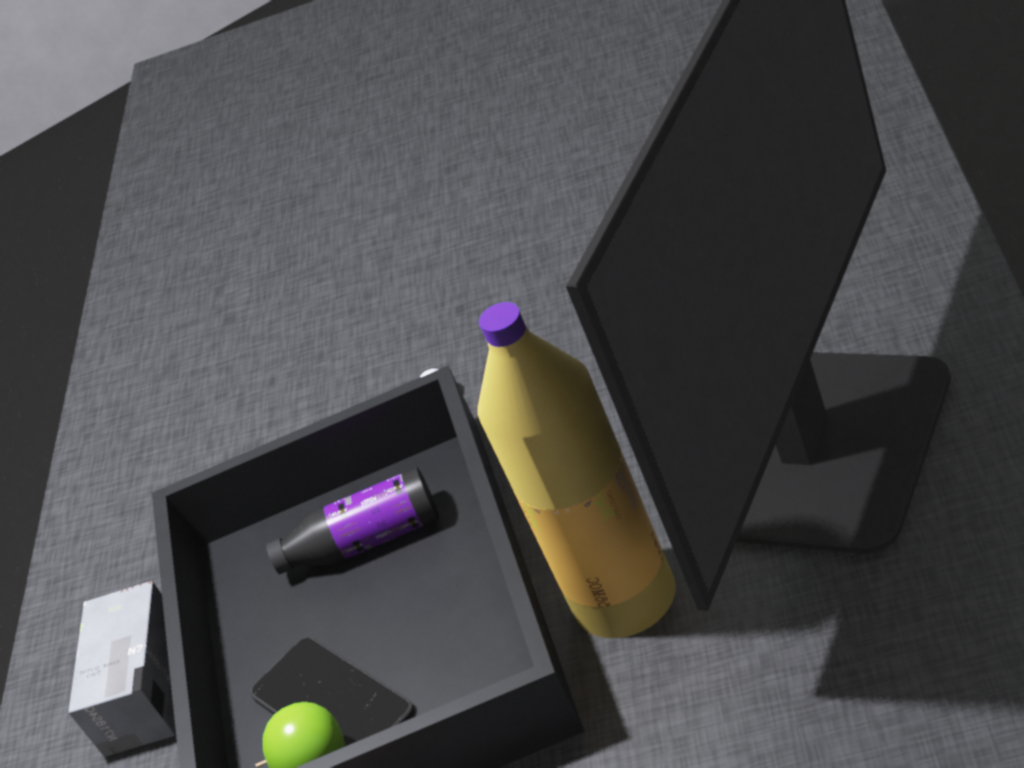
Input: Quick one: depth of the monitor at [753, 301]?
Output: 131cm
Input: In this image, is the phone at [332, 690] over 83cm away from the camera? Answer yes or no.
Output: yes
Input: The bottle at [571, 479] is how far from the camera?
Output: 129cm
